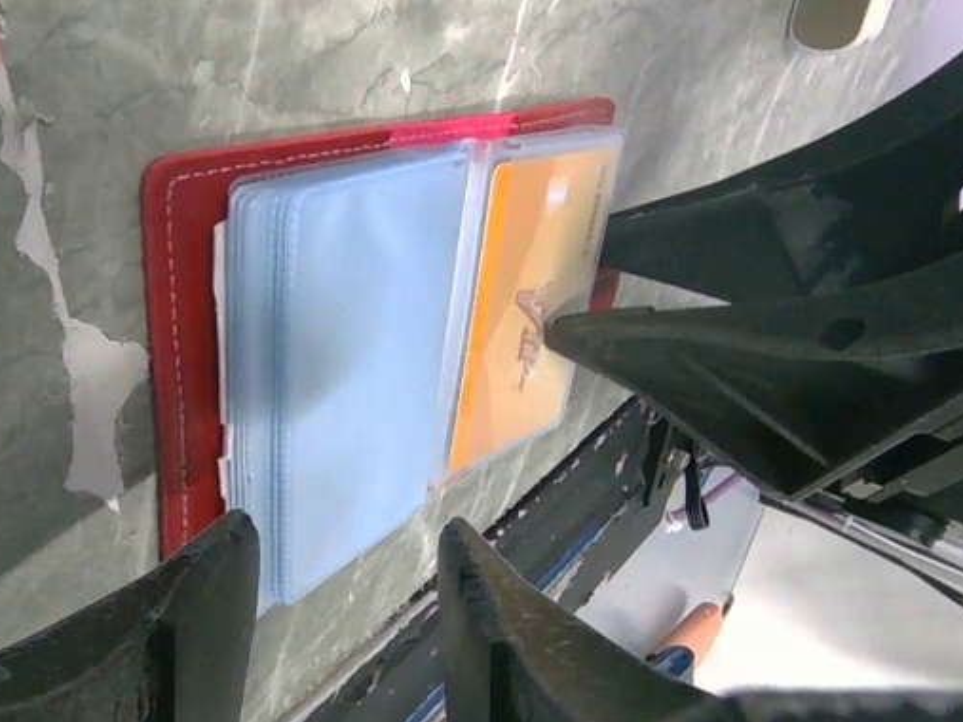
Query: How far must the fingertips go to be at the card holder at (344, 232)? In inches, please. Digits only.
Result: 2.2
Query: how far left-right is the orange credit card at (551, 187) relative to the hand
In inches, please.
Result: right 1.9
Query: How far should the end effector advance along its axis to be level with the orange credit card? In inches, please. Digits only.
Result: 3.9
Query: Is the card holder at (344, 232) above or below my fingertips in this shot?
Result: above
